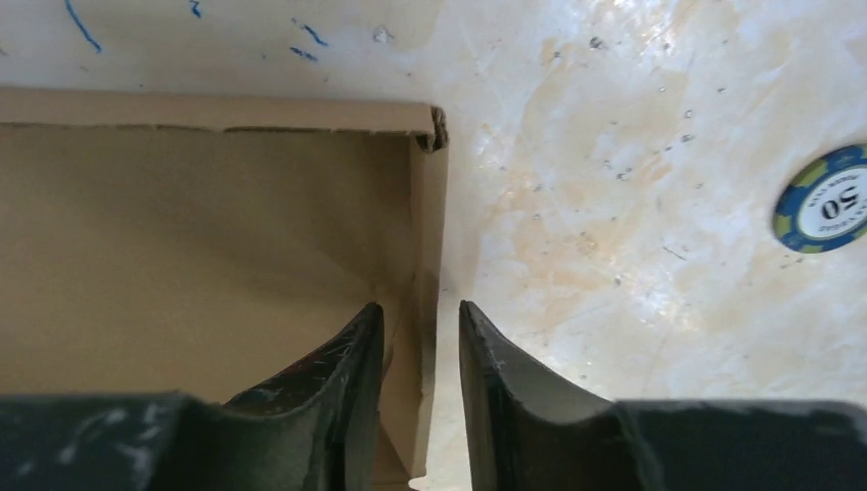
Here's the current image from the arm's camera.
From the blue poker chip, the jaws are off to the left as seen in the photo.
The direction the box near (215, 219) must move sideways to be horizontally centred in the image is right.
